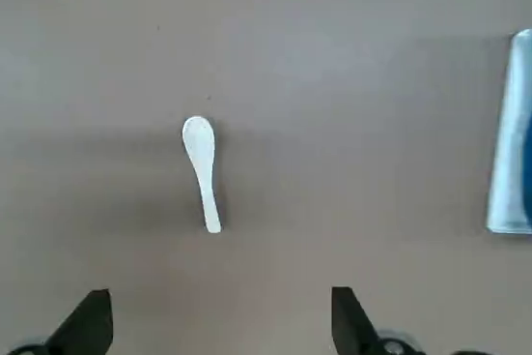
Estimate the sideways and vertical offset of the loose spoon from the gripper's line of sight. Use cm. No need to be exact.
left by 5 cm, up by 1 cm

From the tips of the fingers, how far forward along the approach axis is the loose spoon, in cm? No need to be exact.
29 cm

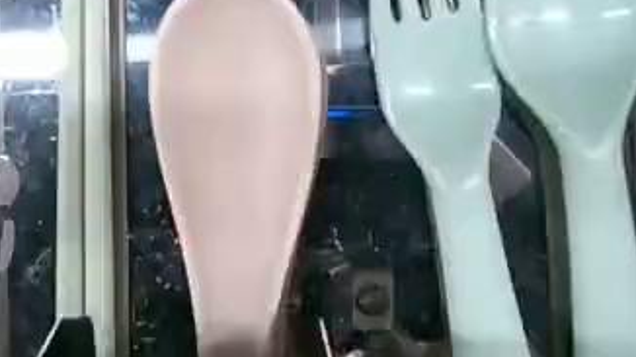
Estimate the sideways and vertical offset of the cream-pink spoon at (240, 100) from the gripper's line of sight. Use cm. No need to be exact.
right by 1 cm, up by 5 cm

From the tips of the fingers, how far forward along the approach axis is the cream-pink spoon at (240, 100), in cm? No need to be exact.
1 cm

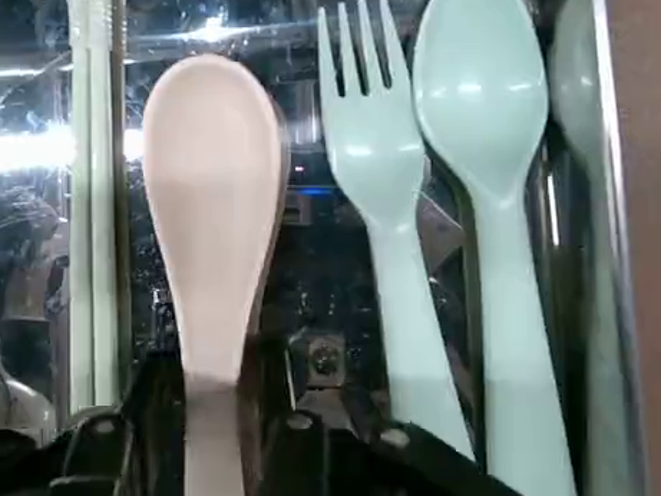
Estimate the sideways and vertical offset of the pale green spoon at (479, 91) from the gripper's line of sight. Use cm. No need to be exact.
right by 6 cm, up by 8 cm

